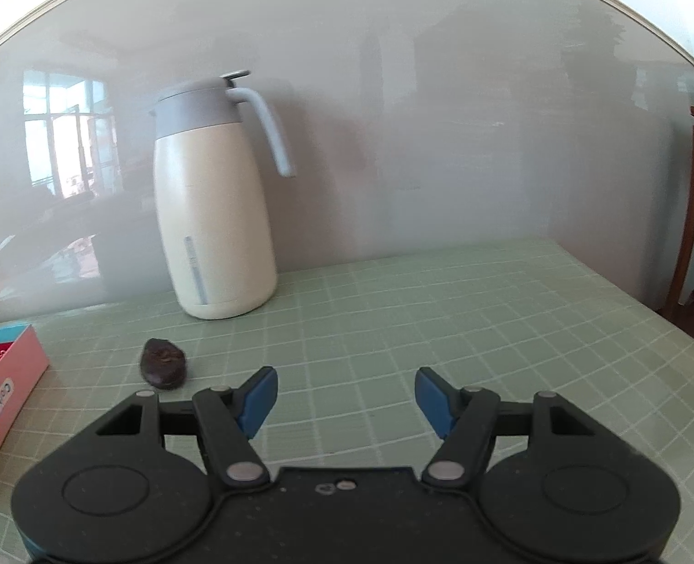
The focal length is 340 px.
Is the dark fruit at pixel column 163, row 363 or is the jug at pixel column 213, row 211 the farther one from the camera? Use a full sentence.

Given the dark fruit at pixel column 163, row 363 and the jug at pixel column 213, row 211, the farther one from the lens is the jug.

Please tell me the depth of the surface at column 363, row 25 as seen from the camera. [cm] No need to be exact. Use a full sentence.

The surface at column 363, row 25 sits 38 centimetres from the camera.

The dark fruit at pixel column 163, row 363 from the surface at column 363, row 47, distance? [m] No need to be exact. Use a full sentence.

Measured point to point, the dark fruit at pixel column 163, row 363 and the surface at column 363, row 47 are 0.45 metres apart.

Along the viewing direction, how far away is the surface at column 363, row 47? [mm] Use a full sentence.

Along the camera's viewing axis, the surface at column 363, row 47 is 393 millimetres out.

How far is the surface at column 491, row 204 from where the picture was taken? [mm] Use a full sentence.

From the viewpoint of this photo, the surface at column 491, row 204 is 511 millimetres away.

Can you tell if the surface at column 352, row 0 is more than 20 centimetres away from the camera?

Yes

